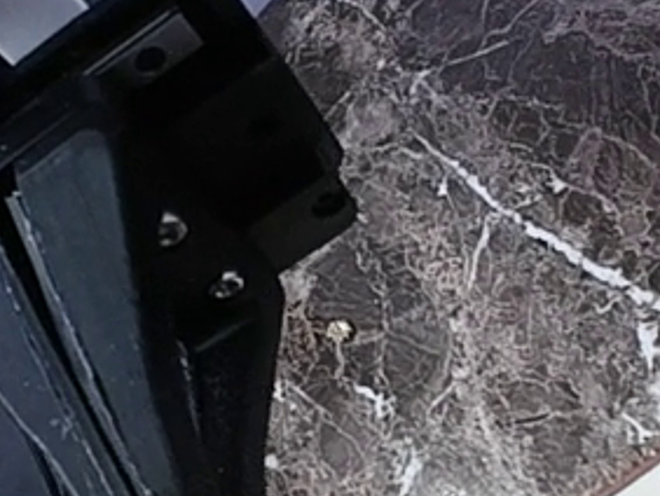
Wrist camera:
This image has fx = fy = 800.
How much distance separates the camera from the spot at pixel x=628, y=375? Close to 312 millimeters.
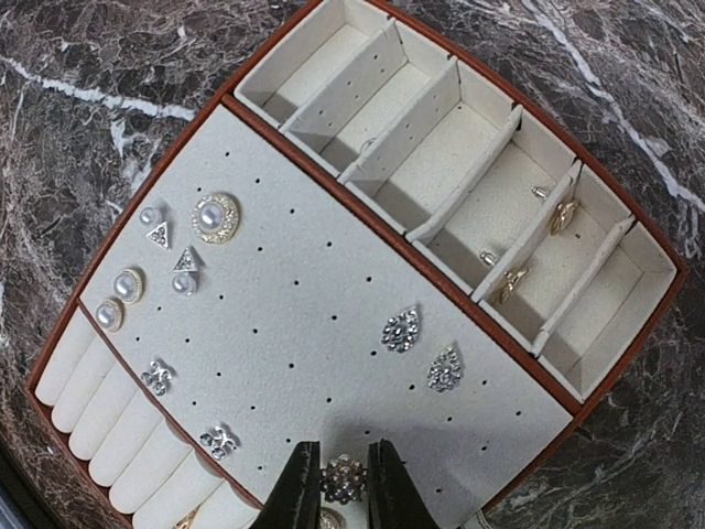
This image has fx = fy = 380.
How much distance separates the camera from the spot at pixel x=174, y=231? Close to 111 millimeters.
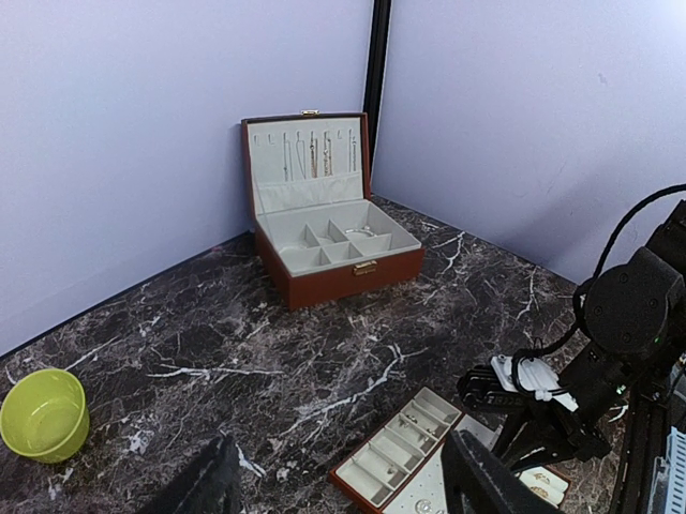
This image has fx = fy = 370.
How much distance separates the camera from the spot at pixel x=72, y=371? Close to 377 millimeters.
